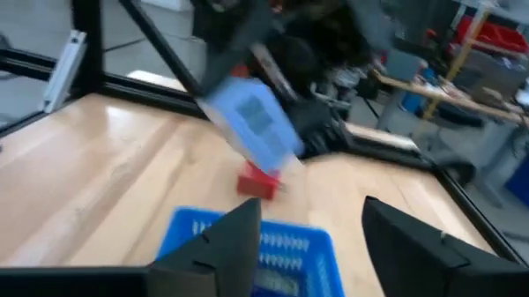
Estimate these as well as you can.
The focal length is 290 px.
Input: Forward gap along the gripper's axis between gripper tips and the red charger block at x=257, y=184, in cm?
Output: 25.0 centimeters
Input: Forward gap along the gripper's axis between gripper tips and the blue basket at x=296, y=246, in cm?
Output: 14.2 centimeters
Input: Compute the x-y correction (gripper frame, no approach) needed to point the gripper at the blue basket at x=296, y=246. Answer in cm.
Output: 0.3 centimeters to the right, 12.7 centimeters down
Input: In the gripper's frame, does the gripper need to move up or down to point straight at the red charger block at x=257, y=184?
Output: Down
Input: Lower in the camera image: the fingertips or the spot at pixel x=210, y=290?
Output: The spot at pixel x=210, y=290
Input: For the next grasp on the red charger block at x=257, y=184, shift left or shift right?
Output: Left
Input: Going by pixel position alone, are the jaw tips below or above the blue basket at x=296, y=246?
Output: Above
